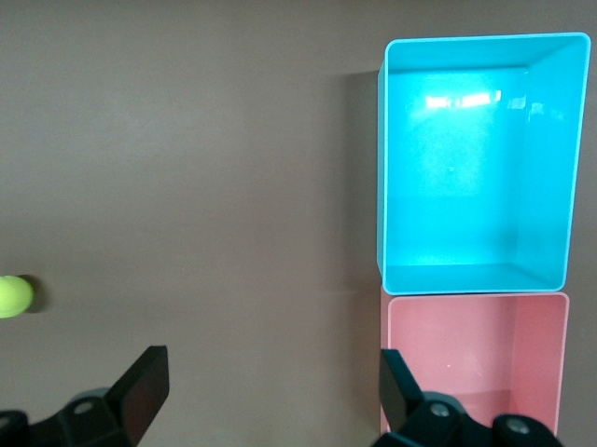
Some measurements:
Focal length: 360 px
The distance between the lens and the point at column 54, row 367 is 62 cm.
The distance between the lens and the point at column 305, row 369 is 61 cm.
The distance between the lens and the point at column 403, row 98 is 53 cm.
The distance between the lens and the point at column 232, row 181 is 56 cm.
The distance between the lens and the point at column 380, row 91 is 51 cm.
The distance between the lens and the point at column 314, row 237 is 57 cm.
